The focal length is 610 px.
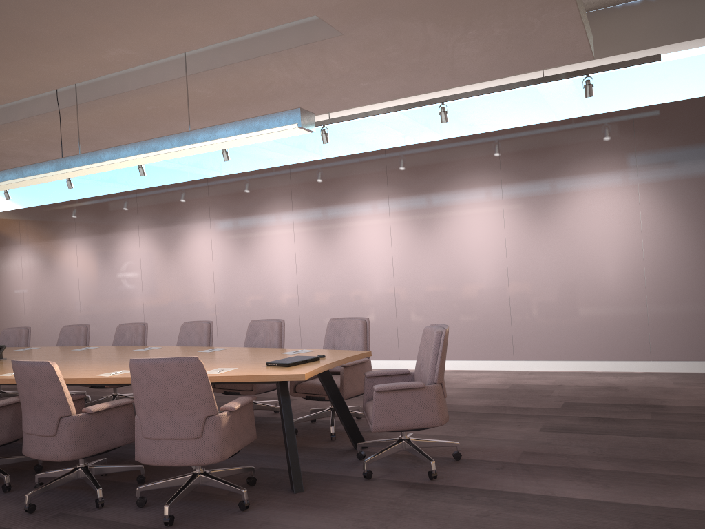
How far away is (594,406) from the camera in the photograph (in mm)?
5585

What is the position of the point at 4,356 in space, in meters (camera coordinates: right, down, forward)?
(-3.55, 0.94, 6.22)

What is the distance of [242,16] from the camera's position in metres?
4.02

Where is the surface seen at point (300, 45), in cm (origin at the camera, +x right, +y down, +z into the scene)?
(-39, -165, 461)

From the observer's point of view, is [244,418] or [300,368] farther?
[300,368]

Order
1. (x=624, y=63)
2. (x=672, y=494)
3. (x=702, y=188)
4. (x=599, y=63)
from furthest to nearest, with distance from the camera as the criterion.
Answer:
(x=599, y=63)
(x=702, y=188)
(x=624, y=63)
(x=672, y=494)

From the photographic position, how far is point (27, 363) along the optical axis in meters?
3.77

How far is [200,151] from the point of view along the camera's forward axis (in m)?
4.81

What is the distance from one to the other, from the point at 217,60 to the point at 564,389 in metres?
4.67

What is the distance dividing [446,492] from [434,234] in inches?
189

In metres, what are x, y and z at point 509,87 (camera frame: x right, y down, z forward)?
(1.65, -1.85, 6.39)

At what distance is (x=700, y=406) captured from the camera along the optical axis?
17.4 feet

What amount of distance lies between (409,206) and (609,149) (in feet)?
8.43

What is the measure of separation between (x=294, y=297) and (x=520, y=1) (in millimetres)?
5862

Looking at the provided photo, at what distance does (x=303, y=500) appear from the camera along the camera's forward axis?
3.71 meters

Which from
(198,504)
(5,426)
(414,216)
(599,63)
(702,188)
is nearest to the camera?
(198,504)

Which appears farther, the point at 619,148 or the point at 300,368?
the point at 619,148

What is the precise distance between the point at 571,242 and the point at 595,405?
7.82 feet

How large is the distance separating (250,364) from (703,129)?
221 inches

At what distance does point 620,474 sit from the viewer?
379cm

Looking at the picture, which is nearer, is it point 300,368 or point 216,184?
point 300,368

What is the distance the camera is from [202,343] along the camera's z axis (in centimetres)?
644

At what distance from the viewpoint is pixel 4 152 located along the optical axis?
7.38 meters
